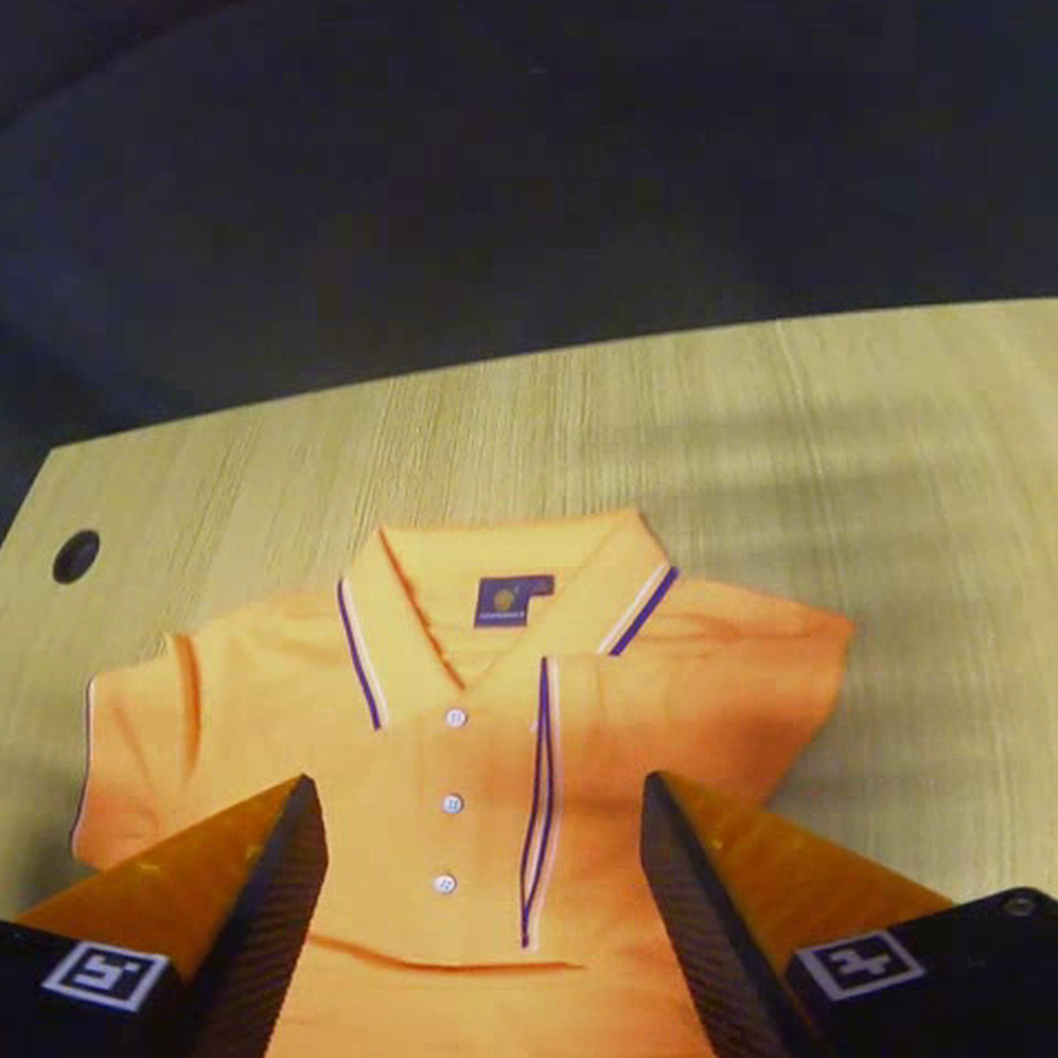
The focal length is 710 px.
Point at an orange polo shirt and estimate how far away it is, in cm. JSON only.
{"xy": [483, 992], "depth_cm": 21.8}
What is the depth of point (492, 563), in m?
0.36
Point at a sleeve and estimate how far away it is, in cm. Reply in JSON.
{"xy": [139, 695], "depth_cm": 38.0}
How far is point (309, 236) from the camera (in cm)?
37.7
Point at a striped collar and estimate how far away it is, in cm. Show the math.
Pixel: (415, 569)
Edge pixels: (347, 637), (663, 549)
Size in the image = √((663 − 347)² + (637 − 549)²) = 328 px
Real size ≈ 16.5 cm
Depth = focal length × real size ÷ size in the image = 710 × 16.5 ÷ 328 = 35.7 cm
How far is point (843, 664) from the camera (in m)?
0.27
